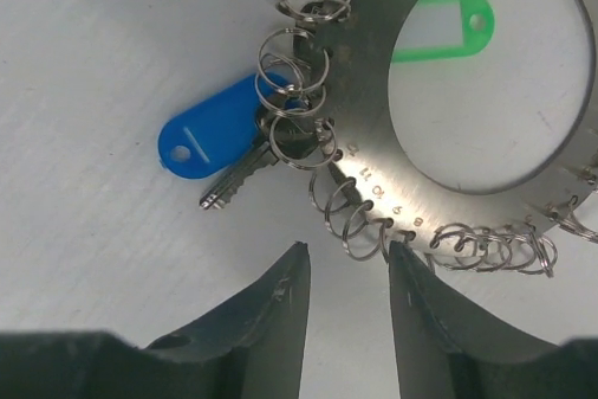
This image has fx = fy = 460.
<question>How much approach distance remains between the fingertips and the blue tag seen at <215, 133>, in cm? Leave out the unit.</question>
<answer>2.7</answer>
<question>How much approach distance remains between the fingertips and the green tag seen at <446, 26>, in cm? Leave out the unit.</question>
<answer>6.9</answer>
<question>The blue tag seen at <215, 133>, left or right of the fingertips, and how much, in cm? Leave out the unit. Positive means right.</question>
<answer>-4.2</answer>
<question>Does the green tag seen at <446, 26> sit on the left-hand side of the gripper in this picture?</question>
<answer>no</answer>
